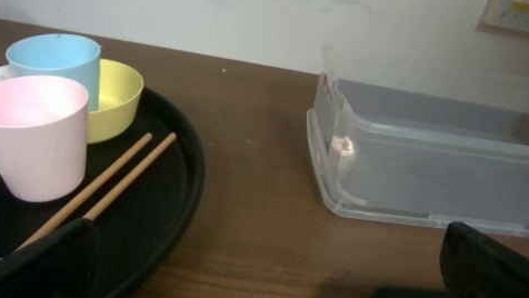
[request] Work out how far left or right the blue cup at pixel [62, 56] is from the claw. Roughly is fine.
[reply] It comes to 0.21 m left.
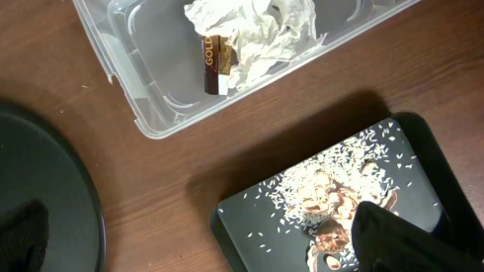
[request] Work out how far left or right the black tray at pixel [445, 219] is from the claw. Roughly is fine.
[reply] It comes to 0.30 m right.
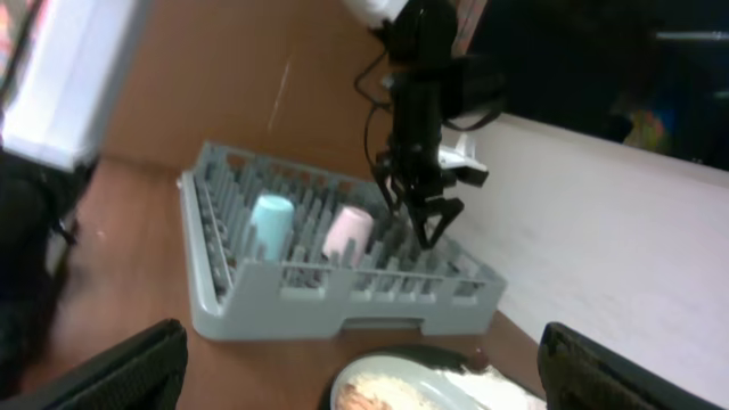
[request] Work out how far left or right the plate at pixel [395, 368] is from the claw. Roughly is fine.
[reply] It comes to 0.04 m right.
